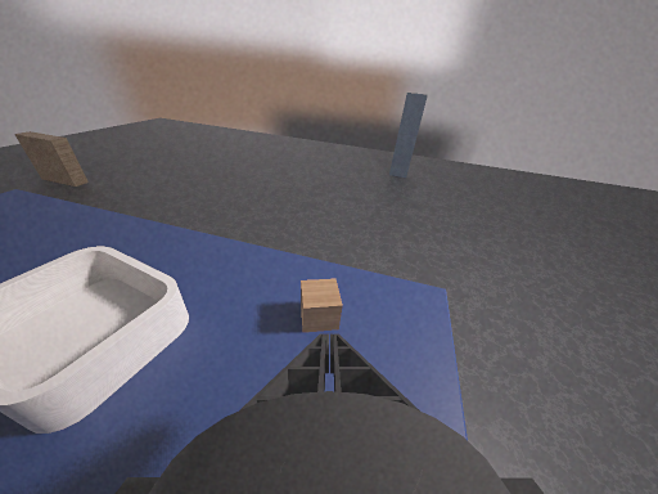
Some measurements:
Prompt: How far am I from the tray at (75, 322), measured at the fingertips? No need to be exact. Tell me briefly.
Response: 24 centimetres.

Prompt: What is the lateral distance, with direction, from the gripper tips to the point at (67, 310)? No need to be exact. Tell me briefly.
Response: Probably 24 centimetres left.

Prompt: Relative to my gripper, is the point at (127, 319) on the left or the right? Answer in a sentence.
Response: I'm going with left.

